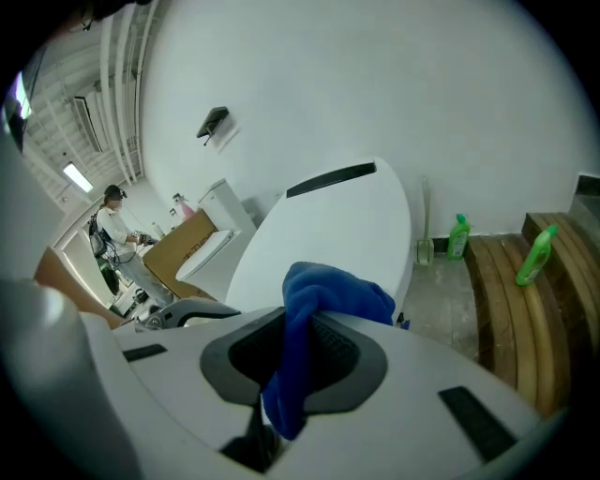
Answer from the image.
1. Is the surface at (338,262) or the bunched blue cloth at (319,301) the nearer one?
the bunched blue cloth at (319,301)
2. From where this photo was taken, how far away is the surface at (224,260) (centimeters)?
80 centimeters
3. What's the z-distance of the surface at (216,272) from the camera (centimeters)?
77 centimeters
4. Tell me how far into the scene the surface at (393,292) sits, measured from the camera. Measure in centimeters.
14 centimeters
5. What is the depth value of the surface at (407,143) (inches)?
15 inches
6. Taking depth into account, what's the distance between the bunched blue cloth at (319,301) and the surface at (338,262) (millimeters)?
117 millimeters
